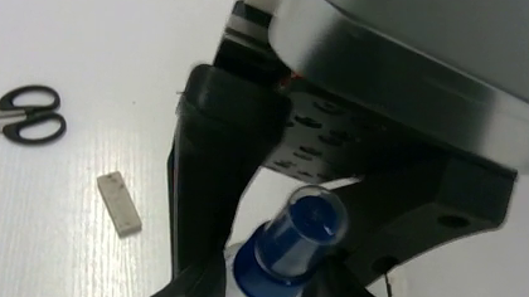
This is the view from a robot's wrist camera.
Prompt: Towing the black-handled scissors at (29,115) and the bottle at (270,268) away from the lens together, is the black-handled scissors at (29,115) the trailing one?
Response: No.

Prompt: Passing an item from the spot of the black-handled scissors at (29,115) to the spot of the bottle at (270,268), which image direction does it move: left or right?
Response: Right.

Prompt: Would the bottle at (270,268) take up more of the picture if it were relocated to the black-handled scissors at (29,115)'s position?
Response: No.

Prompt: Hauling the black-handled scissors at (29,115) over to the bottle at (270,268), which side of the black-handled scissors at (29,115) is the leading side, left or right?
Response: Right.

